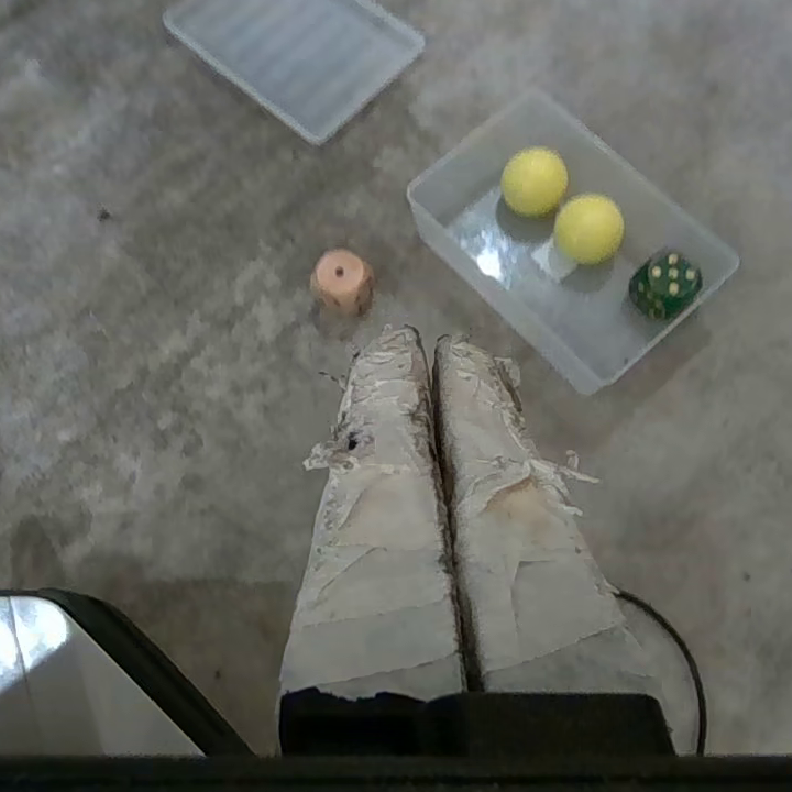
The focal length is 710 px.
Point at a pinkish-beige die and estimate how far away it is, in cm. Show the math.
Position in the image: (342, 281)
Edge pixels: (314, 266), (371, 295)
Size in pixels = sqrt((371 - 314)**2 + (295 - 266)**2) = 64 px
Real size ~ 6.3 cm
Distance = focal length * real size / size in pixels = 710 * 6.3 / 64 = 69.9 cm
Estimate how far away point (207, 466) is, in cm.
70.0
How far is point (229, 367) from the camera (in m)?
0.727
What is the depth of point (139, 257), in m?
0.771
